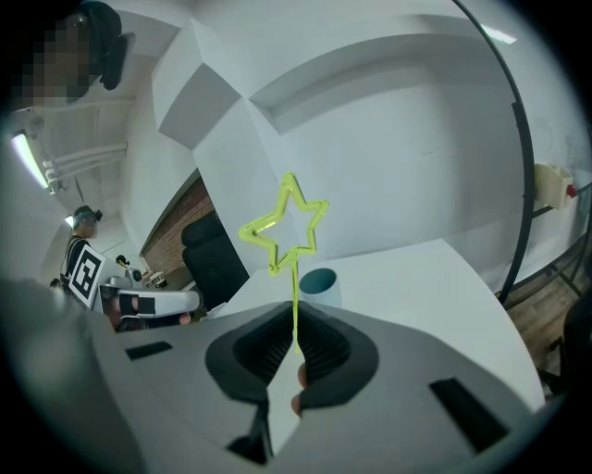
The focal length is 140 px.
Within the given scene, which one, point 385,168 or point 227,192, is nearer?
point 385,168

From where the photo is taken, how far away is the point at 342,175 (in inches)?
21.86

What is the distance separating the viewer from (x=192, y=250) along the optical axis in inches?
33.13

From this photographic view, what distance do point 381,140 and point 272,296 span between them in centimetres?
71.9

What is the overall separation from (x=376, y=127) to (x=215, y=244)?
3.454 ft

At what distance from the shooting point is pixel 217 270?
0.844m

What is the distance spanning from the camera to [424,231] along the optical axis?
50.7 centimetres

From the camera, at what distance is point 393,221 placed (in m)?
0.549

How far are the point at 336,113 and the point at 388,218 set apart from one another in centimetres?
50.3

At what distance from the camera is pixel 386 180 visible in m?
0.497

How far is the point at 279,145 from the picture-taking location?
549 mm

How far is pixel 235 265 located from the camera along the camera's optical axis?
84.1cm

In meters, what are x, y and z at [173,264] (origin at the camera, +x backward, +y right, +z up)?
(-1.842, -2.006, -0.471)

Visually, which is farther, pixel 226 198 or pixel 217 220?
pixel 217 220

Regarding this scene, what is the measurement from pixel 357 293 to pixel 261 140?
57.7 cm

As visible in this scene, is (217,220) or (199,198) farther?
(199,198)

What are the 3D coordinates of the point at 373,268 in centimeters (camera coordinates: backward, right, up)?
(-38.7, 23.5, -10.1)

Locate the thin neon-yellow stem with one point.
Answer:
[294, 291]

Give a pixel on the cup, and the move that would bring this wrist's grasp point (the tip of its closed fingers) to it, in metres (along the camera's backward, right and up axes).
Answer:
(318, 283), offset (-0.192, 0.058, -0.054)
